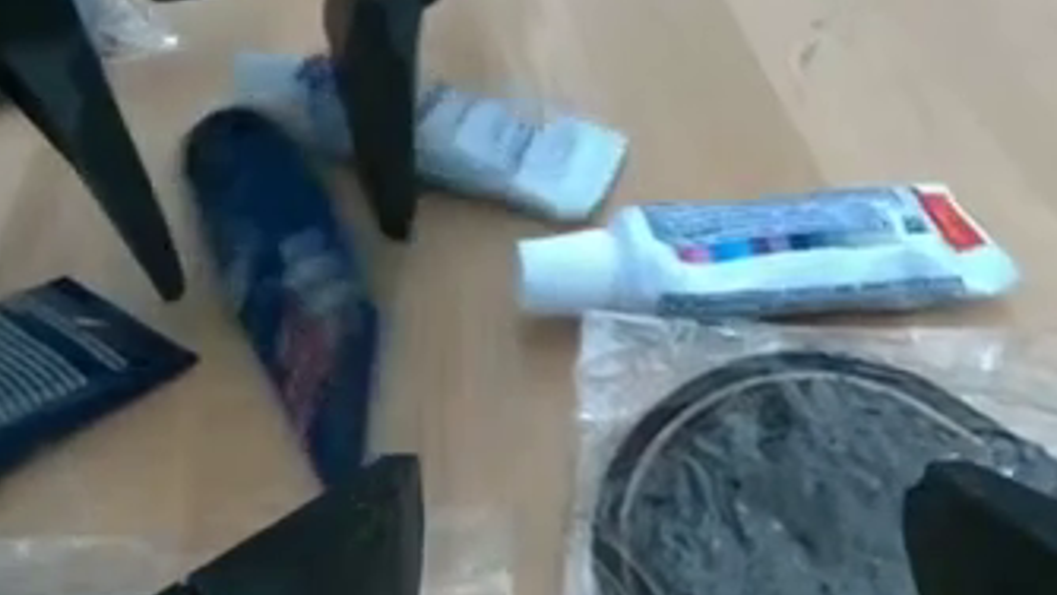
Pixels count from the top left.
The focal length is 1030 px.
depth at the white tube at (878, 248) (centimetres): 21.2
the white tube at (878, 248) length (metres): 0.101
